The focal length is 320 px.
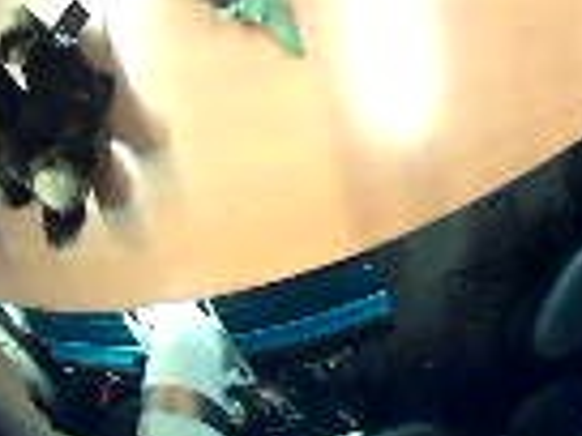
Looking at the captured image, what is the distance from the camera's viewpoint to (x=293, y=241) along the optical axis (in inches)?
15.84

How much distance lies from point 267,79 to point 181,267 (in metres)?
0.236

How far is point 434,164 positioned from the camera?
37.8cm

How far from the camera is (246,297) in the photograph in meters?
0.475

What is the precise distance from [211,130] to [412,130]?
0.225m

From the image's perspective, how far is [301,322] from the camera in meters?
0.504

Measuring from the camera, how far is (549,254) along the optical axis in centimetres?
140.5

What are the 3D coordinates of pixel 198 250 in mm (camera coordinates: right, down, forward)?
(-103, 40, 400)

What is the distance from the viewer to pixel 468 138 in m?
0.368

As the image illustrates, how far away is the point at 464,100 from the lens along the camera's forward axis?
0.345 metres

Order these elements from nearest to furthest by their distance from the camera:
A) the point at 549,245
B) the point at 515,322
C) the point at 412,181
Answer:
the point at 412,181, the point at 515,322, the point at 549,245

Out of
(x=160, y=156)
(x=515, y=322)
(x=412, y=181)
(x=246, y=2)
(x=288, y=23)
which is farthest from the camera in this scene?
(x=515, y=322)

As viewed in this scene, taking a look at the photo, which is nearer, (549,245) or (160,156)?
(160,156)

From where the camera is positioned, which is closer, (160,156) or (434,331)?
(160,156)

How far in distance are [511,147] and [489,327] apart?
1453 millimetres

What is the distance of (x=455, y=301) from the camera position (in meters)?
1.501

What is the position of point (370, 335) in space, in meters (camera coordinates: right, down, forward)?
(0.107, 0.190, 0.532)

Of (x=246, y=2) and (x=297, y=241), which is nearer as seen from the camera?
(x=246, y=2)

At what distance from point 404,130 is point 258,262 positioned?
23.0cm

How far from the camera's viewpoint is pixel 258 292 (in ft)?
1.553

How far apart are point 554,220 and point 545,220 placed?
0.075 m

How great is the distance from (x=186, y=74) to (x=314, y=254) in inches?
9.46

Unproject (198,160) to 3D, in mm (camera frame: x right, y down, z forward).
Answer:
(-97, -53, 357)
